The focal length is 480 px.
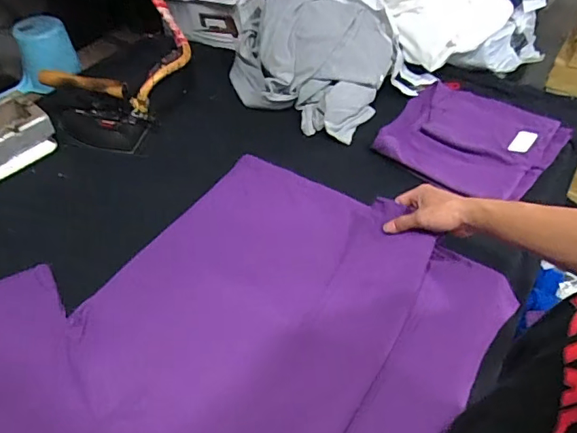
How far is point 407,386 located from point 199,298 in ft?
1.035

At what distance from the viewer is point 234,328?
2.189ft

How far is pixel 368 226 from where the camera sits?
757 millimetres

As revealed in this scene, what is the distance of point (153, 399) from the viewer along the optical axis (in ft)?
1.977

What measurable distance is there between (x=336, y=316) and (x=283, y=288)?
8.8cm

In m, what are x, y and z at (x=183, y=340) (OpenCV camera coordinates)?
(-0.146, 0.172, 0.654)

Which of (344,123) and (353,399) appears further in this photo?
(344,123)

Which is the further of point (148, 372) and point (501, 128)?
point (501, 128)

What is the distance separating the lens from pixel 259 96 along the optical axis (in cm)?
102.8

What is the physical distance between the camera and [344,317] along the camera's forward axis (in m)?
0.686

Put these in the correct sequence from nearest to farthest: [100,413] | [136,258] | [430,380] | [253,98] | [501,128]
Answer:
[100,413] → [430,380] → [136,258] → [501,128] → [253,98]

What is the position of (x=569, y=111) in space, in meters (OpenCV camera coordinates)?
(0.540, -0.202, 0.967)

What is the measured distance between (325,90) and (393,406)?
0.617 m

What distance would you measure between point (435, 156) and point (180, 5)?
65.3cm

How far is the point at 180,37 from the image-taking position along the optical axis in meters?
1.047

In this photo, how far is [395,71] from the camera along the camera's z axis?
42.15 inches

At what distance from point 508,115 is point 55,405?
2.988 feet

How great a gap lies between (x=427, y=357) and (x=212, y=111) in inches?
25.25

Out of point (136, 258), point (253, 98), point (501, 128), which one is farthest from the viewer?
point (253, 98)

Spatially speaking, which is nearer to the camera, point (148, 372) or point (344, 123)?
point (148, 372)

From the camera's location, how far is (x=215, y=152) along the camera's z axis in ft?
3.196

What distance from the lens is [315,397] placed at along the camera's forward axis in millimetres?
625

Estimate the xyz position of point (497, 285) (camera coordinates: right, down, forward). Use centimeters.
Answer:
(31.5, 10.5, 74.0)
